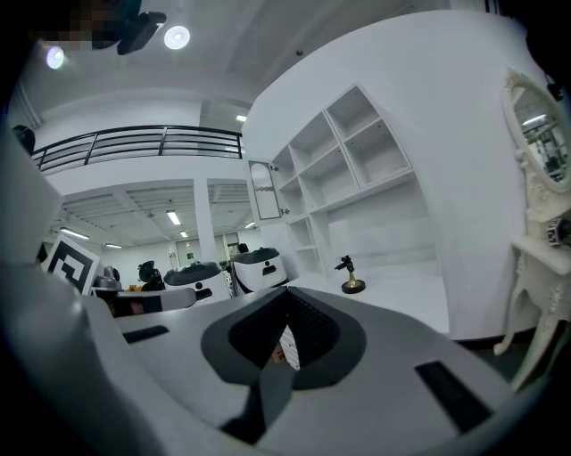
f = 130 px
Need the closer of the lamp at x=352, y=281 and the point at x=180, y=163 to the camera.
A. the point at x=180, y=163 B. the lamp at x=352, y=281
B. the lamp at x=352, y=281
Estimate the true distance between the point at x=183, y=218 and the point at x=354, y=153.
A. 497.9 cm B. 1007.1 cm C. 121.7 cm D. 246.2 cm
A. 497.9 cm
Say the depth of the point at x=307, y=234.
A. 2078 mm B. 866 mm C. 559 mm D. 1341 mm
D. 1341 mm
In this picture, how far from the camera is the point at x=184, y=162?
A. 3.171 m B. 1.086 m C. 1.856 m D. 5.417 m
C. 1.856 m
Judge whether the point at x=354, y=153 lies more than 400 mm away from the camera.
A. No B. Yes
B. Yes
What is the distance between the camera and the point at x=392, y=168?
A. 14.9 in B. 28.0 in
B. 28.0 in
